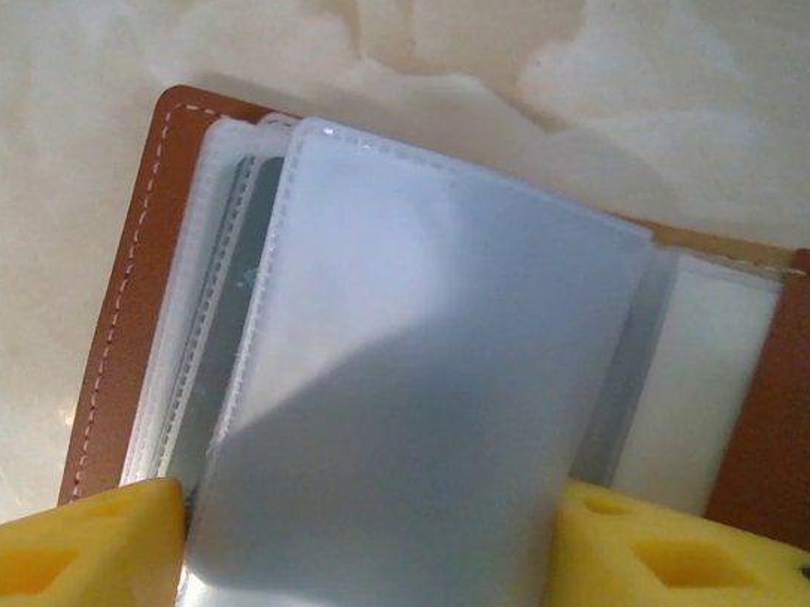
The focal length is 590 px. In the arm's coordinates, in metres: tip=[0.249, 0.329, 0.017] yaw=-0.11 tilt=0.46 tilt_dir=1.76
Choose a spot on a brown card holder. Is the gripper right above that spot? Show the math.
Brown card holder: at (779, 433)
Going straight down, the gripper lands at: (354, 508)
Error right in the picture ≈ 0.063 m
Error up in the picture ≈ 0.014 m
Picture right, in the arm's axes = (cos(yaw), sin(yaw)) = (cos(-0.11), sin(-0.11)) = (0.994, -0.110)
Picture up, in the arm's axes = (-sin(yaw), cos(yaw)) = (0.110, 0.994)
Move = error right × picture right + error up × picture up = 0.063 × (0.994, -0.110) + 0.014 × (0.110, 0.994) = (0.064, 0.007) m
Goal = tip + move = (0.249, 0.329) + (0.064, 0.007) = (0.313, 0.336) m
Distance to move = √(0.064² + 0.007²) = 0.064 m
Lined up (within 0.02 m)? 0.064 ≥ 0.02, so no
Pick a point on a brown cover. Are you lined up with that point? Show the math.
Brown cover: at (770, 492)
Going straight down, the gripper lands at: (354, 508)
Error right in the picture ≈ 0.062 m
Error up in the picture ≈ 0.005 m
Picture right, in the arm's axes = (cos(yaw), sin(yaw)) = (cos(-0.11), sin(-0.11)) = (0.994, -0.110)
Picture up, in the arm's axes = (-sin(yaw), cos(yaw)) = (0.110, 0.994)
Move = error right × picture right + error up × picture up = 0.062 × (0.994, -0.110) + 0.005 × (0.110, 0.994) = (0.062, -0.002) m
Goal = tip + move = (0.249, 0.329) + (0.062, -0.002) = (0.311, 0.327) m
Distance to move = √(0.062² + (-0.002)²) = 0.062 m
Lined up (within 0.02 m)? 0.062 ≥ 0.02, so no
